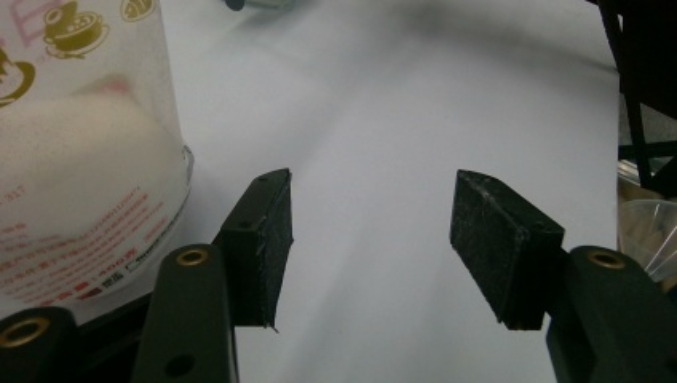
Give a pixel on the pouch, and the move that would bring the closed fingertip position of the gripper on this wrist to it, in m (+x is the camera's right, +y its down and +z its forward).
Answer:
(75, 160), offset (-0.091, -0.012, -0.006)

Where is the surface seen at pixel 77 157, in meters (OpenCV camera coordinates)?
(-0.081, -0.011, 0.106)

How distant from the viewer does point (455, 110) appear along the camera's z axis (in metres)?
0.280

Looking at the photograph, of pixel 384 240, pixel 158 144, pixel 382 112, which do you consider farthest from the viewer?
pixel 382 112

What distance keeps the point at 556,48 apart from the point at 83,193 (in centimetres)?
41.1

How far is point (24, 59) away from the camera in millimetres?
86

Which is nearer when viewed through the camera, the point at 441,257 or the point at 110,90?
the point at 110,90

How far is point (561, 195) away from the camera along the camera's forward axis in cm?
25.4

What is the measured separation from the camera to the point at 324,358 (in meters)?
0.171

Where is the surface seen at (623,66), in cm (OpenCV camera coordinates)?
(28.2, -12.4, 34.0)

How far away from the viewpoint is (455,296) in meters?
0.200

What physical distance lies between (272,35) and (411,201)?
18.2 cm

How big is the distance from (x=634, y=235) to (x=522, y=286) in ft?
0.832

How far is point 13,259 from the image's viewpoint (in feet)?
0.352

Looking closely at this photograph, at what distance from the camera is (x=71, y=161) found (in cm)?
10.5

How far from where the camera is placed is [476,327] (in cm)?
19.3

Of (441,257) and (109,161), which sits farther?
(441,257)

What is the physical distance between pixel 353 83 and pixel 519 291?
22.8 cm
